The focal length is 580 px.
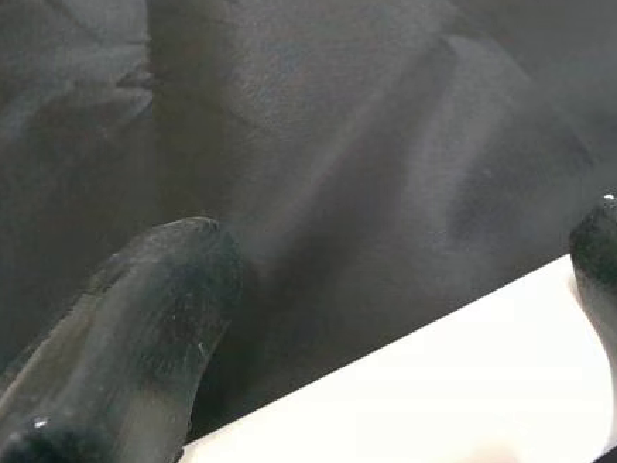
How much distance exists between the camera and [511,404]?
87 mm

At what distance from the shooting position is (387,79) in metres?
0.143

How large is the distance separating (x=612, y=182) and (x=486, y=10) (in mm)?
60

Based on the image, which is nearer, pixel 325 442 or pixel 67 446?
pixel 67 446

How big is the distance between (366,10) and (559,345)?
105mm

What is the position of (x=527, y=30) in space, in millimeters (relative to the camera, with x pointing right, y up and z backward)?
(60, 55, -150)

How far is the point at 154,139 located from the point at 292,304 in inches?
2.17

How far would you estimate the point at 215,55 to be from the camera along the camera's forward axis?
5.96 inches

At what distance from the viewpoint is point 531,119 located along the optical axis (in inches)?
5.43

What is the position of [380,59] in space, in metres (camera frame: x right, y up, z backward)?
(0.019, 0.044, -0.146)

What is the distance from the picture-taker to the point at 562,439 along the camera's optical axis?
0.086 m

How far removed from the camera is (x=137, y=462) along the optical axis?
6.8 centimetres

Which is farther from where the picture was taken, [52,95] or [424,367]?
[52,95]

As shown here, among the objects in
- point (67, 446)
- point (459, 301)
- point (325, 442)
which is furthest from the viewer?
point (459, 301)

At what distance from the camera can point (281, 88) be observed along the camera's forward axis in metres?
0.144

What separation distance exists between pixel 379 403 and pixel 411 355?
0.011 m

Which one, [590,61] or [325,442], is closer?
[325,442]

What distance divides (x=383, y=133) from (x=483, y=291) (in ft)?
0.145

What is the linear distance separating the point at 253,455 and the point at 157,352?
2.6cm

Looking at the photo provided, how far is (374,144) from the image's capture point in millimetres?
135

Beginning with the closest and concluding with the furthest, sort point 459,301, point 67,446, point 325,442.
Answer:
point 67,446
point 325,442
point 459,301

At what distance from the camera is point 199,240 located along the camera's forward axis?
3.48 inches

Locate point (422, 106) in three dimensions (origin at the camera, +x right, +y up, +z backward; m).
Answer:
(0.029, 0.031, -0.140)
